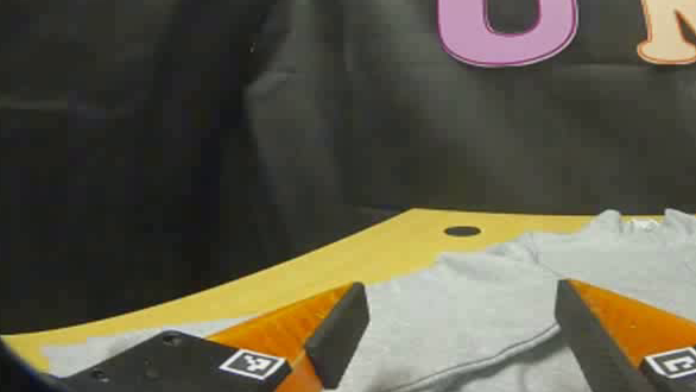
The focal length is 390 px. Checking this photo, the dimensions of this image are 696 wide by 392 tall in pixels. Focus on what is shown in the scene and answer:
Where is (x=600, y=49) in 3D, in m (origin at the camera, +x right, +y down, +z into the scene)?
(0.449, -0.303, 0.529)

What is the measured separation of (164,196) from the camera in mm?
671

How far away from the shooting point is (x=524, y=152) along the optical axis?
65.3 centimetres

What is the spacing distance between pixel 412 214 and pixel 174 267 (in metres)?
0.491

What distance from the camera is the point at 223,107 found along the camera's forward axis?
77.4cm

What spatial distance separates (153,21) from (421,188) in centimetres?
64.0

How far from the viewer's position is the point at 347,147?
30.76 inches

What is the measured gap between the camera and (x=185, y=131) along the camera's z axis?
70.0 centimetres

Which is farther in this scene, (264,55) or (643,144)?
(264,55)

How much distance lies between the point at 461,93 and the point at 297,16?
0.424m

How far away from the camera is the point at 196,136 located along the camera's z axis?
72.9 centimetres

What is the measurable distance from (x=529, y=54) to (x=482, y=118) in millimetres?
171

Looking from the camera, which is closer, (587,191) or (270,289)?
(270,289)

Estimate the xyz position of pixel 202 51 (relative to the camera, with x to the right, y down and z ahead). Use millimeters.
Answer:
(-315, -306, 683)

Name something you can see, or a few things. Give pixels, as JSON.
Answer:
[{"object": "grey sweatshirt", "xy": [656, 282]}, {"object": "wooden table", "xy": [372, 251]}]

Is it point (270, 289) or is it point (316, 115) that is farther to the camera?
point (316, 115)

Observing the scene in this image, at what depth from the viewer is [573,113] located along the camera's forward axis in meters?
0.589

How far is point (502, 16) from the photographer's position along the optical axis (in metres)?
0.624
